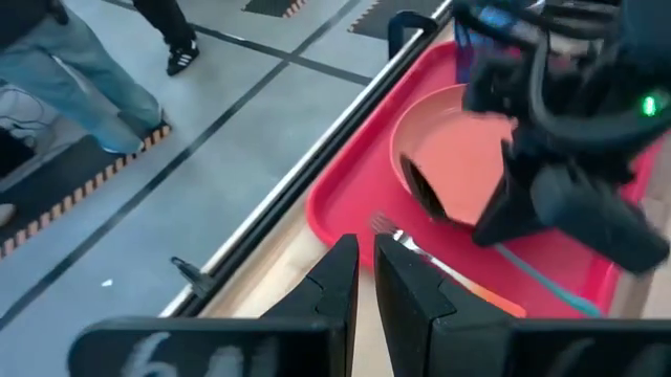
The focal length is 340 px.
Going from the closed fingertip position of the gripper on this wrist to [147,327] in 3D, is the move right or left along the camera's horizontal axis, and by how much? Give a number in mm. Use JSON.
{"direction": "left", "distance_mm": 30}

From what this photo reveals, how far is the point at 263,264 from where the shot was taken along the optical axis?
0.445 m

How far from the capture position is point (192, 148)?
6.367 feet

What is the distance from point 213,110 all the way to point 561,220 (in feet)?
7.307

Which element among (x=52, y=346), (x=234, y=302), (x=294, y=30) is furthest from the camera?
(x=294, y=30)

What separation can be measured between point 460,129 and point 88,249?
5.991 feet

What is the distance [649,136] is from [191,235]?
5.395 feet

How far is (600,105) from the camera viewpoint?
183 millimetres

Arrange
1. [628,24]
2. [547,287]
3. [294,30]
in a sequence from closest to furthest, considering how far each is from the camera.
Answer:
[628,24] → [547,287] → [294,30]

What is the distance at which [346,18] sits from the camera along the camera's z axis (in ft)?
8.276

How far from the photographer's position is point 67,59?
61.51 inches

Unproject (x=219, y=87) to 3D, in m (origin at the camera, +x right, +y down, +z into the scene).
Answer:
(-0.794, -0.701, 2.272)

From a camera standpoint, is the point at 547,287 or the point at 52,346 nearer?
the point at 547,287

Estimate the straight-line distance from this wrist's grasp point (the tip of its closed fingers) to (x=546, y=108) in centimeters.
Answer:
14.2

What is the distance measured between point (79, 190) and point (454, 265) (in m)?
2.198

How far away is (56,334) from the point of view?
4.563ft

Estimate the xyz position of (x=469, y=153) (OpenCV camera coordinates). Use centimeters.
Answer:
(18.6, -5.4, 48.1)

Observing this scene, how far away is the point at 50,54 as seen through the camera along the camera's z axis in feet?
4.970

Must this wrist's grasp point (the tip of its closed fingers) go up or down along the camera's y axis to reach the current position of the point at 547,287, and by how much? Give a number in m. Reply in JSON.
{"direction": "down", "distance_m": 0.085}

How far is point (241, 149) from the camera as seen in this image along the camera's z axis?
1856 millimetres

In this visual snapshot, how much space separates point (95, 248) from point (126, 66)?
1.704 meters

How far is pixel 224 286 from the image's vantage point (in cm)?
43.6

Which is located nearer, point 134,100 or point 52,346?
point 52,346

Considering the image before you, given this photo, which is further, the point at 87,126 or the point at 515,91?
the point at 87,126

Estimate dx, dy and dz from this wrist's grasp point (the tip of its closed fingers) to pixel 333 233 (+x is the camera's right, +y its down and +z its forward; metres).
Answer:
(-0.015, 0.036, 0.343)

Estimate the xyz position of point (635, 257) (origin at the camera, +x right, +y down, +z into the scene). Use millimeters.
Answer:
(131, 29, 148)

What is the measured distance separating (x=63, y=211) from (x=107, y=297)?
715 millimetres
